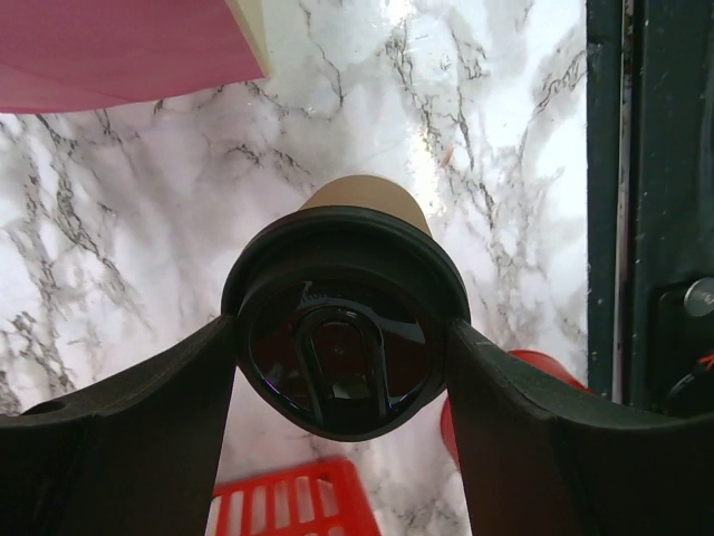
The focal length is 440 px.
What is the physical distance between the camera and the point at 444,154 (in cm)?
25.9

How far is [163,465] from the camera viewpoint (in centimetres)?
9.1

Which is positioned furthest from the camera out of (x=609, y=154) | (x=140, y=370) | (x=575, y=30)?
(x=609, y=154)

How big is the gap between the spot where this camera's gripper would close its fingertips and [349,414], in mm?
33

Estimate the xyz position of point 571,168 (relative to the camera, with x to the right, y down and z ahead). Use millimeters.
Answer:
(134, -67, 275)

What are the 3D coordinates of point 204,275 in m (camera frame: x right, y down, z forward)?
(-0.092, 0.001, 0.259)

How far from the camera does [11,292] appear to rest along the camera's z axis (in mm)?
245

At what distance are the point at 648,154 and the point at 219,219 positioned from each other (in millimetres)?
273

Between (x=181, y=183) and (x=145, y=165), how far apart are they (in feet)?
0.066

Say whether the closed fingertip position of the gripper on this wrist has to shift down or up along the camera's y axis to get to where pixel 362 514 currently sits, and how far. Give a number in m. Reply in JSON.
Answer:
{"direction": "down", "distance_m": 0.121}

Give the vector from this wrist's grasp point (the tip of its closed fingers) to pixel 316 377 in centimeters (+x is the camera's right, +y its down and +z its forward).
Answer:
(-0.9, 1.7, 0.2)

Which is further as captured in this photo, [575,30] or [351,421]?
[575,30]

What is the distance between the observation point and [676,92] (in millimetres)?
269

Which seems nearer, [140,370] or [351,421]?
[140,370]

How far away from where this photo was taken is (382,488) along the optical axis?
330 millimetres

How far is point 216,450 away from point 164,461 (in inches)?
1.36

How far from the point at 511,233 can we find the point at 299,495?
21.5cm

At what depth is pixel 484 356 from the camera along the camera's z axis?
0.106 metres

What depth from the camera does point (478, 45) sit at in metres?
0.243

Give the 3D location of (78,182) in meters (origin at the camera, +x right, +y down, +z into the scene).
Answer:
(-0.152, -0.049, 0.233)

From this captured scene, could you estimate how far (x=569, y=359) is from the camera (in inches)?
12.62

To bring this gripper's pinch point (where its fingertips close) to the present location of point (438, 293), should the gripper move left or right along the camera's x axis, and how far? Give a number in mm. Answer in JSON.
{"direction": "right", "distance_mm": 32}

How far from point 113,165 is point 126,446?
202 millimetres

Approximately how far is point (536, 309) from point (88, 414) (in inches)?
11.28

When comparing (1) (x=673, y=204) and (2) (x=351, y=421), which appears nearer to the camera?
(2) (x=351, y=421)

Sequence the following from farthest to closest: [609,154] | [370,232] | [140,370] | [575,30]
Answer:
[609,154] > [575,30] > [370,232] > [140,370]

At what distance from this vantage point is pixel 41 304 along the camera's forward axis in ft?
0.819
